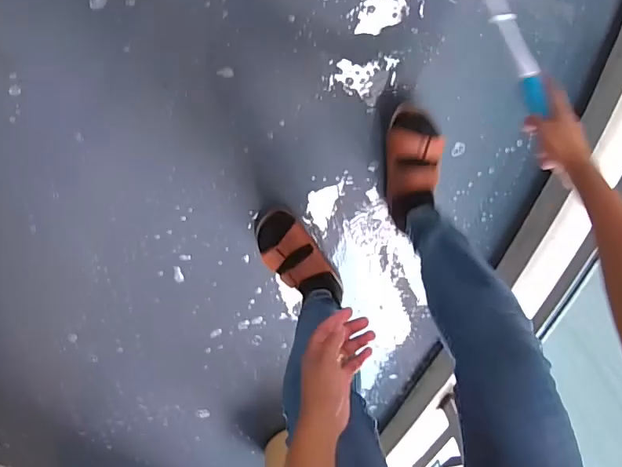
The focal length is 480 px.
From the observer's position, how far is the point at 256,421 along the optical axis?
1.213 metres

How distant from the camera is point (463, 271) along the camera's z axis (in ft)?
1.912

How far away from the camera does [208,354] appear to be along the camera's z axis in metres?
1.043

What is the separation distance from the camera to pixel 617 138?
0.737 m

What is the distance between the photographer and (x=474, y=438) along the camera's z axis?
462 mm

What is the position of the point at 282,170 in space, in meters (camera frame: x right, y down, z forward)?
(-0.049, -0.111, 0.840)

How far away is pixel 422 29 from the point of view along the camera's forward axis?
0.745m

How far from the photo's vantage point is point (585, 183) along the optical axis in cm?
44.6

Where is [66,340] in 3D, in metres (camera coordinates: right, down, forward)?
(-0.550, 0.232, 0.968)

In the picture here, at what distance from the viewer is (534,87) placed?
53.4 centimetres

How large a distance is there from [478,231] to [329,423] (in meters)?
0.626

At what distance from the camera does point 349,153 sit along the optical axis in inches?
33.29

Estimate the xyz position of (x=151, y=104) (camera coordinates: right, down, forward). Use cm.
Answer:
(-25.6, -21.4, 73.8)

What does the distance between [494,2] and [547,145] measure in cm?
23.0
